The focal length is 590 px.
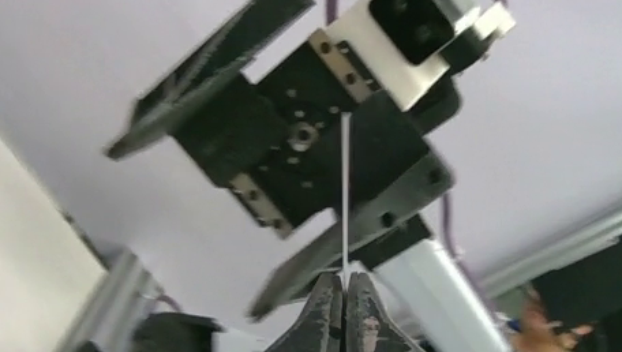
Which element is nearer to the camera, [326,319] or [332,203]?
[326,319]

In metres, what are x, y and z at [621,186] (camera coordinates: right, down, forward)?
(0.424, 0.014, 0.774)

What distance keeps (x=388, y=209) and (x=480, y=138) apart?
0.499 m

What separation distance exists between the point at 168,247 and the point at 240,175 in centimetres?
51.1

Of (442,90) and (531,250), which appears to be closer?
(442,90)

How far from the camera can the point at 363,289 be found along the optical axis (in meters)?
0.125

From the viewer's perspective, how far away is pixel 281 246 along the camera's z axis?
803 millimetres

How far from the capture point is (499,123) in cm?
74.1

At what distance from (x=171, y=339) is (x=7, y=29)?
1.414 ft

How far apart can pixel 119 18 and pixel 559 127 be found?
1.818ft

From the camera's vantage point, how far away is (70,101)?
728 millimetres

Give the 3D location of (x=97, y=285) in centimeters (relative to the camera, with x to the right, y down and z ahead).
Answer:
(-24.1, 12.5, 67.9)

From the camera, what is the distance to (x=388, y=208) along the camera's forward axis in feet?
0.935

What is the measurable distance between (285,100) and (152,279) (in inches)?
22.07

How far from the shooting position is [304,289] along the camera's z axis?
0.831 feet

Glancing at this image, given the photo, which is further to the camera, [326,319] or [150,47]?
[150,47]

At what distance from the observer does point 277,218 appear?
32.3 centimetres

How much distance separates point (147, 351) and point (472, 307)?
0.266m

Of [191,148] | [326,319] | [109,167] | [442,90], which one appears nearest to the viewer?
[326,319]

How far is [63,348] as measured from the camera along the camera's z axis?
0.570m

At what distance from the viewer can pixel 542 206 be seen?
0.781 metres

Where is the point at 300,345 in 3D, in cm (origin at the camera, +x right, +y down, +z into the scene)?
(-0.2, 2.8, 9.4)

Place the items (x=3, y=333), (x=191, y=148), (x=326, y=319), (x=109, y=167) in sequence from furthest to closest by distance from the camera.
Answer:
(x=109, y=167)
(x=3, y=333)
(x=191, y=148)
(x=326, y=319)
